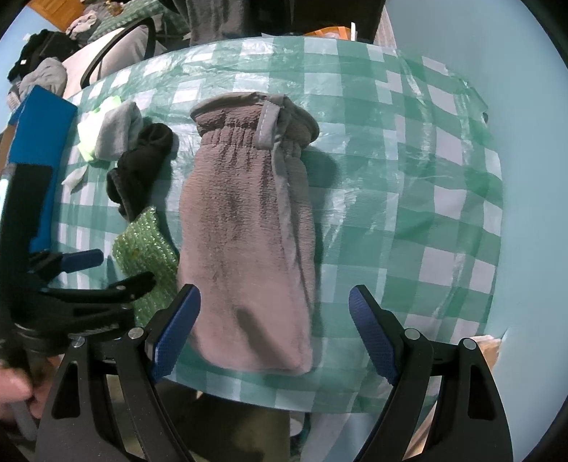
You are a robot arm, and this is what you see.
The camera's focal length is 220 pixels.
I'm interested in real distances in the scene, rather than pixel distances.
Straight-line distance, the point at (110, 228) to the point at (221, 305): 0.165 m.
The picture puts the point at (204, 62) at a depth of 0.193 m.
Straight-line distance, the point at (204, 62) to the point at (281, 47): 0.090 m.
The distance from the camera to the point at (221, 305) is 0.159 m.
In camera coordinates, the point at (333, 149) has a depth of 0.178 m.
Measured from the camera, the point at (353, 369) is 0.176 m away.
